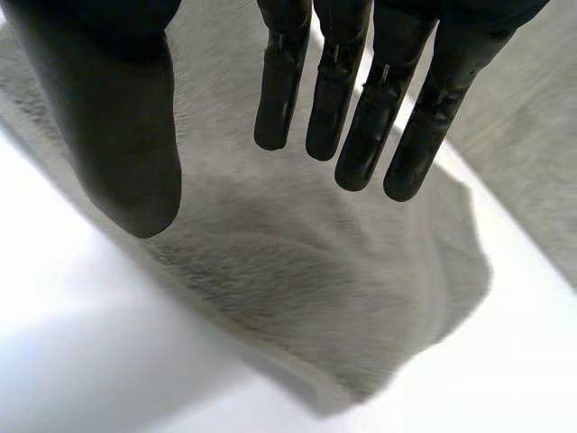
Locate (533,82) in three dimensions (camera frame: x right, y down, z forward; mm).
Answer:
(396, -210, 562)

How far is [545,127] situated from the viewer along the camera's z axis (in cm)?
55.3

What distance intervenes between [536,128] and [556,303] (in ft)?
0.919

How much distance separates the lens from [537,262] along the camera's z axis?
51.5cm

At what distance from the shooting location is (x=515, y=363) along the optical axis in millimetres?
299

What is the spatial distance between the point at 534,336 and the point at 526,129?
36.8cm

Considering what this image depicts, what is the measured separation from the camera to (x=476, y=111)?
0.625 meters

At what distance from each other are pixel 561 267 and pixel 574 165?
157 millimetres

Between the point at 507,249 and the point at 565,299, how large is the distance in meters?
0.109

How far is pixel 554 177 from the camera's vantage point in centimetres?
54.7

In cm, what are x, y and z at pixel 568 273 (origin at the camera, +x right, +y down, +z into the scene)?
(43.4, 9.2, 53.8)

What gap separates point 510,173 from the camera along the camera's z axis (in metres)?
0.591

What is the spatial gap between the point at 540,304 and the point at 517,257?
0.078 m

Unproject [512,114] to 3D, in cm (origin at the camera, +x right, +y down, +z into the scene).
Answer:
(37.8, -16.5, 58.5)

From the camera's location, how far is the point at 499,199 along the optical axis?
60.3cm

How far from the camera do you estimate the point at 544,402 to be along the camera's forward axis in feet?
0.945

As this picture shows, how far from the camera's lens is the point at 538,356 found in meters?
0.330
